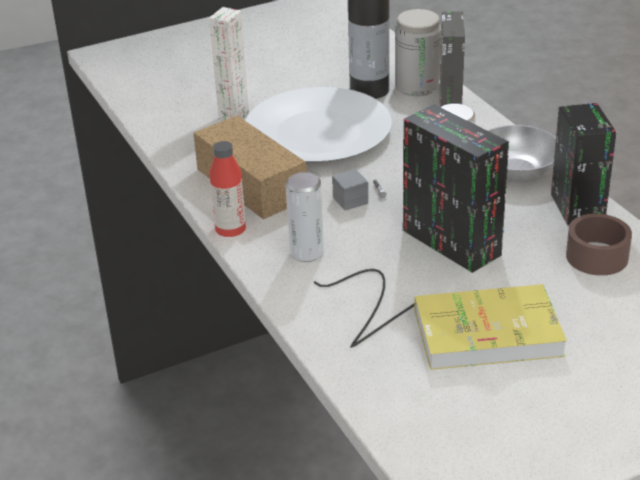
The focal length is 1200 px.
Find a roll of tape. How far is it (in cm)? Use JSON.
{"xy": [595, 254], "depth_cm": 177.3}
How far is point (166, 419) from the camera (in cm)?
288.2
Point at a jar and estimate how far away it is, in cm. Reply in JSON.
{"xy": [417, 52], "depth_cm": 219.9}
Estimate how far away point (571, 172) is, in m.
1.85
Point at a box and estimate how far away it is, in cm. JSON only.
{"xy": [454, 186], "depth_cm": 175.6}
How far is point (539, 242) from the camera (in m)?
1.87
